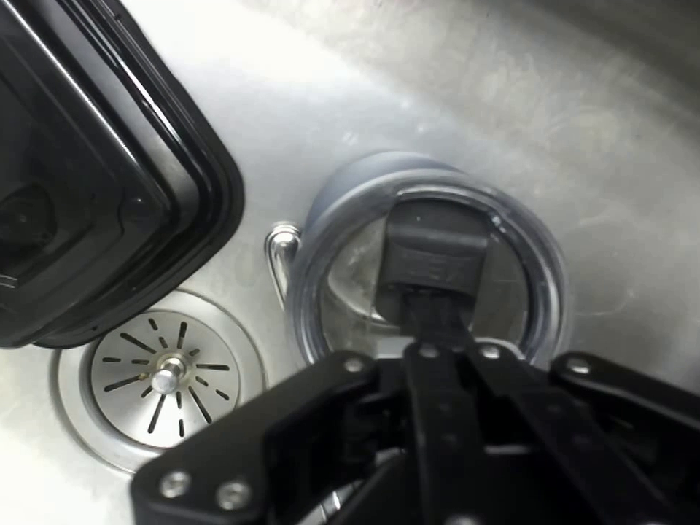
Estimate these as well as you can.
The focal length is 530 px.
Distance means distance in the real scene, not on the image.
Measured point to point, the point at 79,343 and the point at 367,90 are 19 centimetres apart.
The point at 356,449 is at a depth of 12 centimetres.
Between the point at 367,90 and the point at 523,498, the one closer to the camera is the point at 523,498.
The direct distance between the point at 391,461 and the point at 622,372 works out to 6 centimetres.
